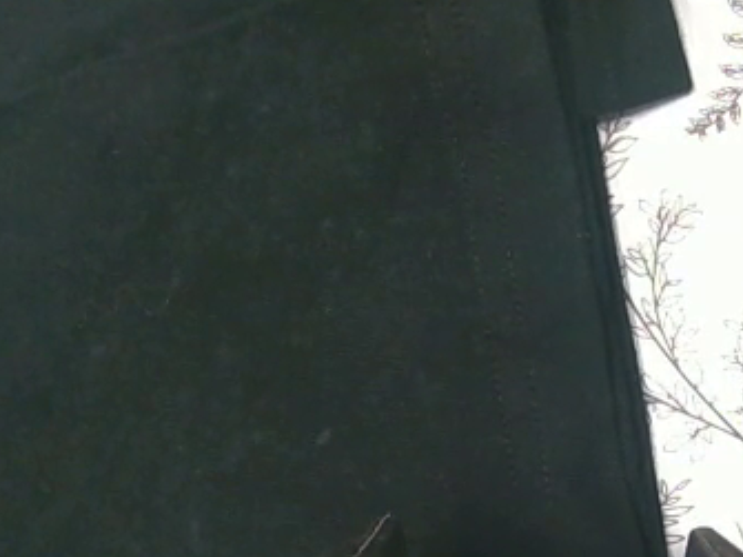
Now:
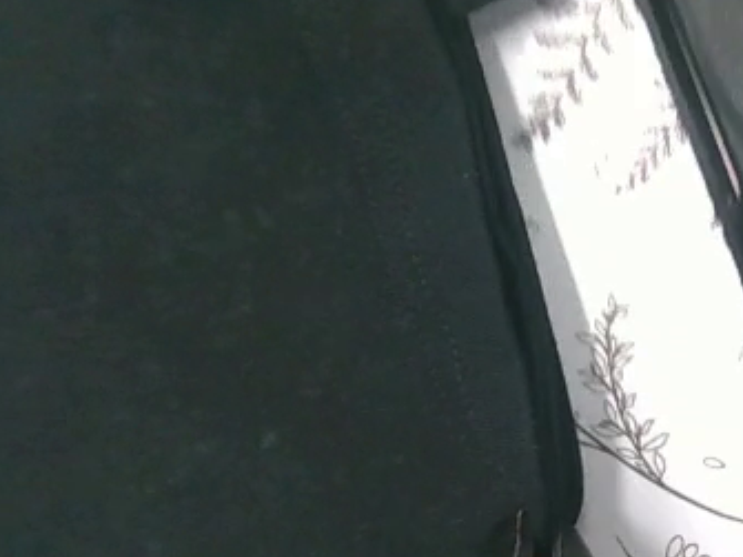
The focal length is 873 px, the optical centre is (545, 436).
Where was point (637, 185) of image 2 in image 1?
out of view
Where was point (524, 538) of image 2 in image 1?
moved
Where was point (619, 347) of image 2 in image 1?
out of view
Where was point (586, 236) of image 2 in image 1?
out of view
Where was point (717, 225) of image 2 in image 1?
out of view
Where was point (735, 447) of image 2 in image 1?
out of view
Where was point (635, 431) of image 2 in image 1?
out of view
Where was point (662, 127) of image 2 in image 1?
out of view
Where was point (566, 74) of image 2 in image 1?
out of view
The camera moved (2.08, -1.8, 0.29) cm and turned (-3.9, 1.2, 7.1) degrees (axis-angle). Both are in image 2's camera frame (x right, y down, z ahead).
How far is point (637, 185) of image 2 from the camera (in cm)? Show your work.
In image 1: out of view, so can't triangulate
Estimated depth ≈ 15.6 cm
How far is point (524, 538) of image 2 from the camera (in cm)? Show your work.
In image 1: it moved, so can't triangulate
Estimated depth ≈ 14.2 cm
